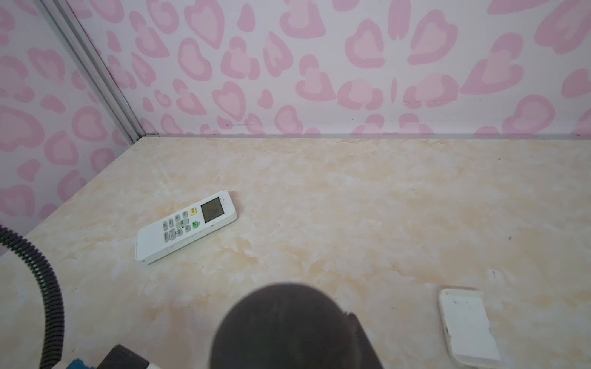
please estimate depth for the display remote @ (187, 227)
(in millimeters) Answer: Maybe 331 millimeters.
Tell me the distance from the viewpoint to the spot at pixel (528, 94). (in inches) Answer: 14 inches from the camera.
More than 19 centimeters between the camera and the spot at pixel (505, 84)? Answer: Yep
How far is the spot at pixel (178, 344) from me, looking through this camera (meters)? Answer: Its depth is about 0.24 meters.
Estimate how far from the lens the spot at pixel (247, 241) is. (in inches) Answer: Approximately 13 inches.
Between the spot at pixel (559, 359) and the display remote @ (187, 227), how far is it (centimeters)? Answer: Around 37 centimeters, point to point.
